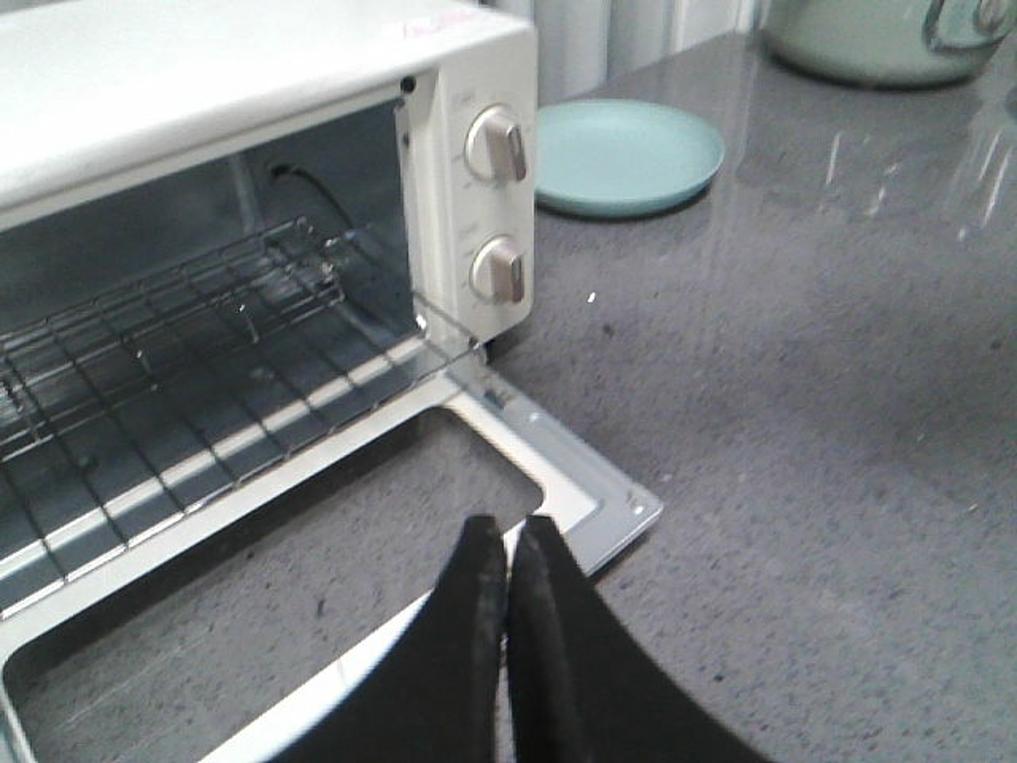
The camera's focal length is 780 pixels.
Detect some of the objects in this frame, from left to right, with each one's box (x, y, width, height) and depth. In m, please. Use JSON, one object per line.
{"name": "white toaster oven", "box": [0, 0, 659, 664], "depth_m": 0.526}
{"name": "light blue plate", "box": [536, 100, 189, 118], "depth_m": 0.715}
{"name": "green pot", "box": [763, 0, 254, 86], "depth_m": 0.796}

